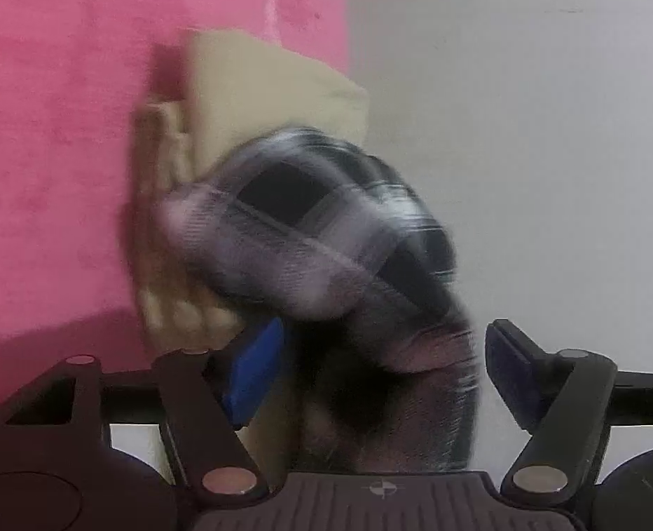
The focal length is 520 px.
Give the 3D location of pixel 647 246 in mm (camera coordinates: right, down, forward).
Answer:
(642, -24, 917)

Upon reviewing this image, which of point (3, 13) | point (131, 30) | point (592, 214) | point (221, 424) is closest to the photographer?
point (221, 424)

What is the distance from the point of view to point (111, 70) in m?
0.163

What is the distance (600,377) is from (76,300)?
0.149m

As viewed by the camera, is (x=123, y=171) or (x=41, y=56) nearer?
(x=41, y=56)

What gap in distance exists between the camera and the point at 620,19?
84.4 centimetres

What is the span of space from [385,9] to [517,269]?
61.3 cm

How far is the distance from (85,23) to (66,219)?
0.065m

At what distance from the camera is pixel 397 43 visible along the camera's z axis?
1014 mm

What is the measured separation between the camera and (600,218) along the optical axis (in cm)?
94.3

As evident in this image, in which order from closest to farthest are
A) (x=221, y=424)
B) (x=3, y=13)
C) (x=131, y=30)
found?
(x=221, y=424)
(x=3, y=13)
(x=131, y=30)

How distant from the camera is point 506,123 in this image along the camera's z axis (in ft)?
3.194

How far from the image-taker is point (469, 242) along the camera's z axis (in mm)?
1053

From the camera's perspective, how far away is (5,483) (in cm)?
5.8

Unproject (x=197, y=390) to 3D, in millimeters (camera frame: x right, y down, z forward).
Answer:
(-23, 22, 90)

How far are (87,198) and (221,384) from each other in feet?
0.314

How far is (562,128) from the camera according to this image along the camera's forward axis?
934 millimetres

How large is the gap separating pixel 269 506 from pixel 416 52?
1.070 metres

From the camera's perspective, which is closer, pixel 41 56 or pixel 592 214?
pixel 41 56

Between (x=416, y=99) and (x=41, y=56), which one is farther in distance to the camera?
(x=416, y=99)

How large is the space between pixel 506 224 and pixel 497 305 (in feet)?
0.567

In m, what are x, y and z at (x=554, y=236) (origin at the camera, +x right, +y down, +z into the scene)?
(0.456, -0.053, 0.985)

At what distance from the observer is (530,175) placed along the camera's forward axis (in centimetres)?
97.7
